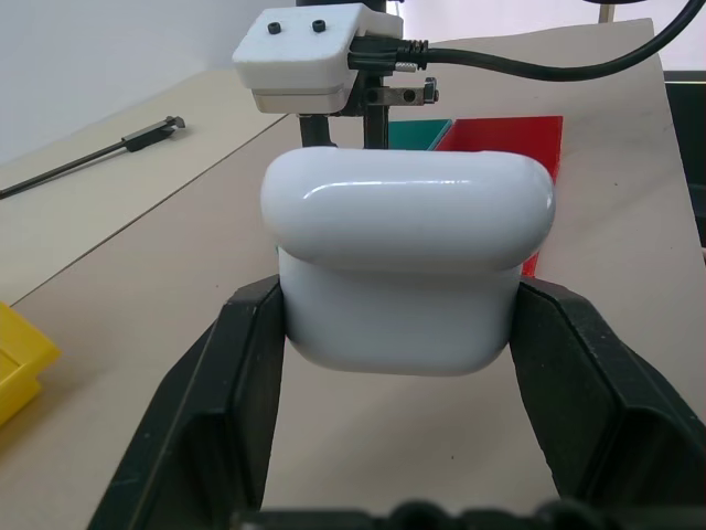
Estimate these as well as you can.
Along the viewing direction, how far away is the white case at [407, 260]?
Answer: 72 millimetres
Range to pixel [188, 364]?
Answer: 68 millimetres
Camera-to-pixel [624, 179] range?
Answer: 264 millimetres
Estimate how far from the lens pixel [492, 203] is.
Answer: 67 millimetres
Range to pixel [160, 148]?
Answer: 489 millimetres
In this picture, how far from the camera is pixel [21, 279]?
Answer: 301 millimetres
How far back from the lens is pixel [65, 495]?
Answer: 159 millimetres
